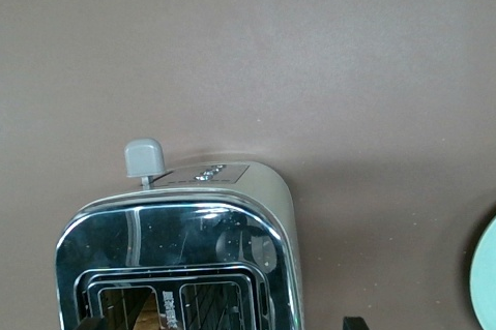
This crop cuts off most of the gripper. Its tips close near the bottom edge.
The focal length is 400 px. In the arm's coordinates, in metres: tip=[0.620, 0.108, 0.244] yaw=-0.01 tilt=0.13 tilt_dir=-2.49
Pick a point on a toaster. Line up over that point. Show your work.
Toaster: pixel (200, 242)
Spot straight below the gripper: (245, 260)
Error right in the picture ≈ -0.026 m
Error up in the picture ≈ 0.011 m
Picture right, in the arm's axes = (cos(yaw), sin(yaw)) = (cos(-0.01), sin(-0.01)) = (1.000, -0.010)
Picture up, in the arm's axes = (-sin(yaw), cos(yaw)) = (0.010, 1.000)
Move = error right · picture right + error up · picture up = -0.026 · (1.000, -0.010) + 0.011 · (0.010, 1.000) = (-0.026, 0.011) m
Goal = tip + move = (0.620, 0.108) + (-0.026, 0.011) = (0.594, 0.119) m
Distance to move = √((-0.026)² + 0.011²) = 0.028 m
Lined up before moving (within 0.02 m)? 0.028 ≥ 0.02, so no
